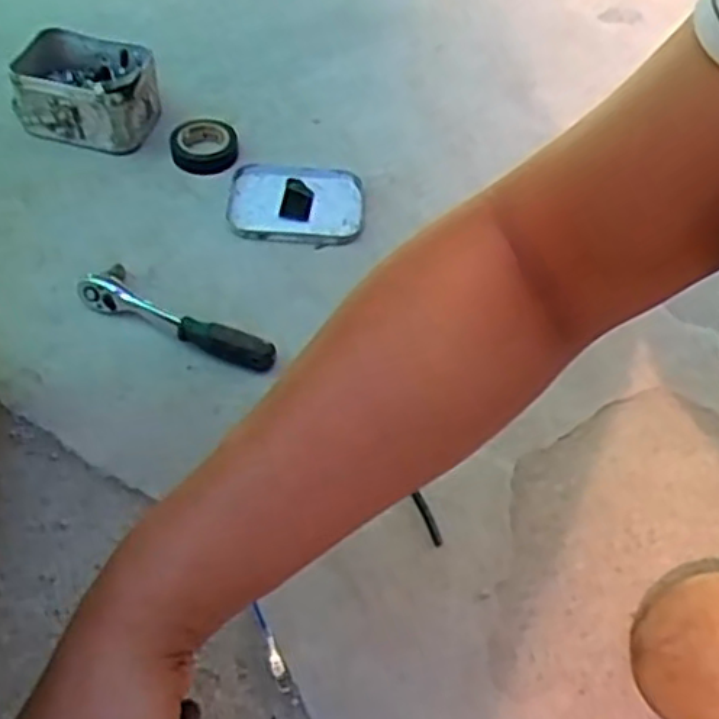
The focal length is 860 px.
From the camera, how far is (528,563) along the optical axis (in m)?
0.538

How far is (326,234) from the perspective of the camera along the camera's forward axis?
0.677 meters

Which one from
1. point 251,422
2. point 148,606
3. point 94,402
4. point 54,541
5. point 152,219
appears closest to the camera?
point 148,606

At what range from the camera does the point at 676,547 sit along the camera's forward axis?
55.2cm

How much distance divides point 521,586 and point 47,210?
454 mm

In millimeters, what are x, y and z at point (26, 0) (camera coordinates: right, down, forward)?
(-317, -342, 814)

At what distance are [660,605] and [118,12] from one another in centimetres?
70.8

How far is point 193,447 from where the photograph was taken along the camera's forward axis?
1.890ft

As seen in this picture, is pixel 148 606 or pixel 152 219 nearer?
pixel 148 606

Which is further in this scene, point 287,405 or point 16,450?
point 16,450

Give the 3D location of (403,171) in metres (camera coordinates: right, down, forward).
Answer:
(0.038, -0.163, 0.749)

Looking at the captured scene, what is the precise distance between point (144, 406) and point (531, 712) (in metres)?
0.309

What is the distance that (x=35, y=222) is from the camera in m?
0.670

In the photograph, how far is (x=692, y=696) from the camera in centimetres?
46.5

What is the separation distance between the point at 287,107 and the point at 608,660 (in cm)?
51.8

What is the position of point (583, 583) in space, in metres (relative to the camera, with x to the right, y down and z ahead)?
(0.137, 0.137, 0.534)

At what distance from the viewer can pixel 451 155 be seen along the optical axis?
0.756 metres

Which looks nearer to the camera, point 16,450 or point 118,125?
point 16,450

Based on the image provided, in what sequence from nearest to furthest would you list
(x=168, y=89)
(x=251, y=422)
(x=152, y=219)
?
(x=251, y=422)
(x=152, y=219)
(x=168, y=89)

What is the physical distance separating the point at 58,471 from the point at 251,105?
1.230ft

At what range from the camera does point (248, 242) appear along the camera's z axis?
2.186 feet

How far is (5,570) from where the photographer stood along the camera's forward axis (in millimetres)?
508

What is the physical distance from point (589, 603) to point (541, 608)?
30 millimetres
